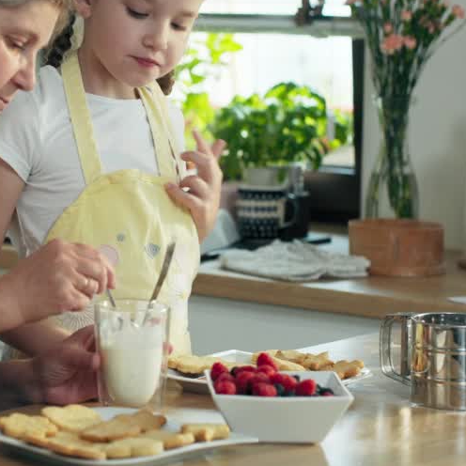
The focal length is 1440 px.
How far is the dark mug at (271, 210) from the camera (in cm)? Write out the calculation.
Opposite edges: (233, 211), (301, 211)
Physical size ≈ 14.9 cm
Size in pixels = 301 - 233 = 68 px
Distance from the camera = focal length · physical size / size in pixels = 1440 · 14.9 / 68 = 315.5 cm
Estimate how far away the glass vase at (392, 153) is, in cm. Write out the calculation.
Opposite edges: (391, 98), (391, 217)
Physical size ≈ 24.2 cm
Size in pixels = 217 - 98 = 119 px
Distance from the camera = focal length · physical size / size in pixels = 1440 · 24.2 / 119 = 292.8 cm
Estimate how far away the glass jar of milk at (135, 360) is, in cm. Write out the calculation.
Opposite edges: (130, 300), (130, 407)
Physical size ≈ 11.4 cm
Size in pixels = 407 - 300 = 107 px
Distance from the camera = focal length · physical size / size in pixels = 1440 · 11.4 / 107 = 153.4 cm
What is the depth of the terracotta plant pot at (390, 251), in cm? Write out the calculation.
Opposite edges: (349, 247), (444, 247)
Physical size ≈ 18.8 cm
Size in pixels = 444 - 349 = 95 px
Distance from the camera = focal length · physical size / size in pixels = 1440 · 18.8 / 95 = 285.0 cm
